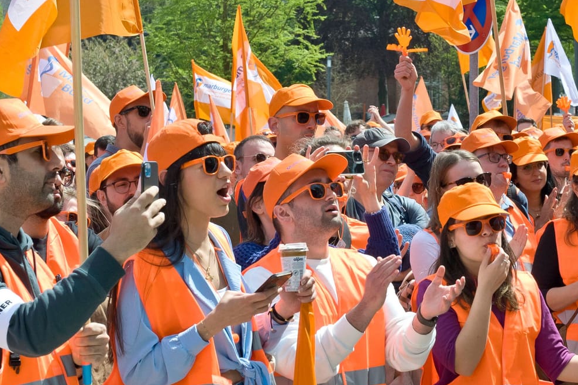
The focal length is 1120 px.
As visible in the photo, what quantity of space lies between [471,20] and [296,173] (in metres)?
5.45

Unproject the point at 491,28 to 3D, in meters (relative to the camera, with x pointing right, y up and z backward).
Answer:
(1.69, 1.37, -9.17)

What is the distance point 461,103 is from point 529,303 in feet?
161

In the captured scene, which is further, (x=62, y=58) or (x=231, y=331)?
(x=62, y=58)

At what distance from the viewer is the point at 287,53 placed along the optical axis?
34.2 m

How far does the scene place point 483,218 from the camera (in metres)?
4.55

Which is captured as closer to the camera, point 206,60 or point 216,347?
point 216,347

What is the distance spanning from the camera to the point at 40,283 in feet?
12.6

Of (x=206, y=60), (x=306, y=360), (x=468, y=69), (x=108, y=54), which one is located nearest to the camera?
(x=306, y=360)

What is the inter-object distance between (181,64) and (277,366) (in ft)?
99.9

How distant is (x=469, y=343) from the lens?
4.40 m

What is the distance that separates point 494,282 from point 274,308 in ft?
2.79

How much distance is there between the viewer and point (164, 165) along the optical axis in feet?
13.9

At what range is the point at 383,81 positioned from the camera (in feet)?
178

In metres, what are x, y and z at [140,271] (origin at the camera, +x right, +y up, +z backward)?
(-0.53, -0.28, -4.09)

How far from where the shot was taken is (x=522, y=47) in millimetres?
14605

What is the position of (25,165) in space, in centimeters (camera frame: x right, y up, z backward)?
(-84, 9, -366)

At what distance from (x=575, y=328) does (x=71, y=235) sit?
2560mm

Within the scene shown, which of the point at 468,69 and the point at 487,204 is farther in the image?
the point at 468,69

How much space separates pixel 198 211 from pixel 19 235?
71 cm

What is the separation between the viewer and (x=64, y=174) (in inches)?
191

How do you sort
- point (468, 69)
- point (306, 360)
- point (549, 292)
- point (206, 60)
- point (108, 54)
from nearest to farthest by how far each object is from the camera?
1. point (306, 360)
2. point (549, 292)
3. point (468, 69)
4. point (206, 60)
5. point (108, 54)

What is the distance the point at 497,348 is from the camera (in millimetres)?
4550
